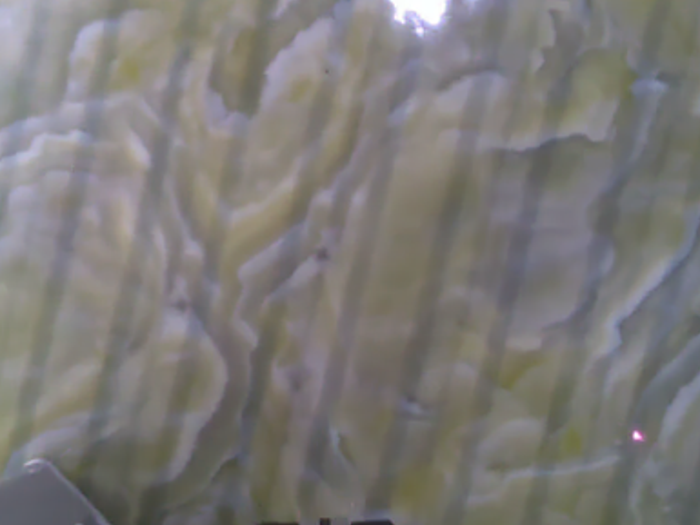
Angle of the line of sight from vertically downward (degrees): 3
